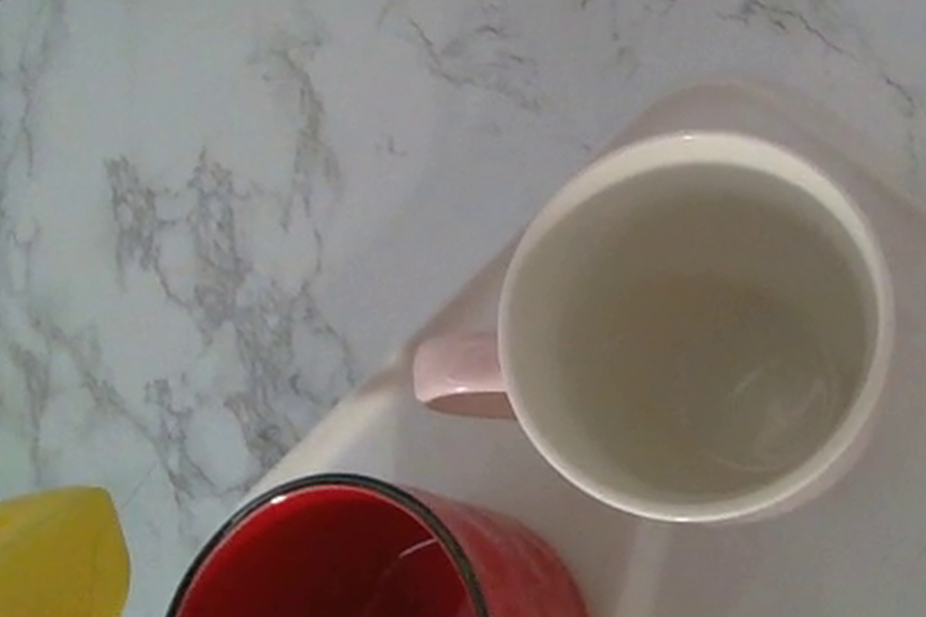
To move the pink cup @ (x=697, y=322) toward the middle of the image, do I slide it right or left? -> Left.
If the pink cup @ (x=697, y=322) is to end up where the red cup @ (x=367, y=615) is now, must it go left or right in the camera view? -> Left.
